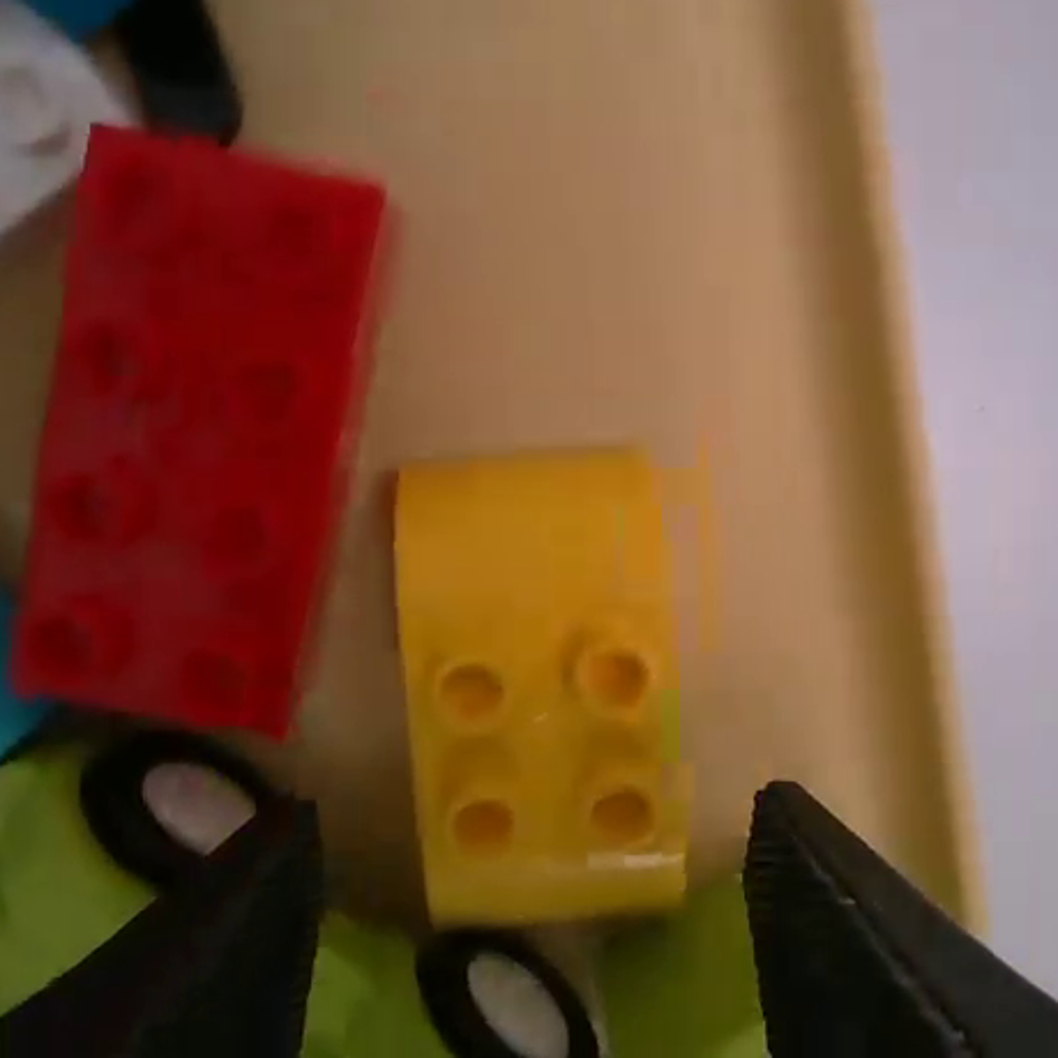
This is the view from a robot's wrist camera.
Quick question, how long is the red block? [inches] 2.5 inches
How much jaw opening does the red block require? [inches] 1.3 inches
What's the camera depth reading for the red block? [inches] 3.9 inches
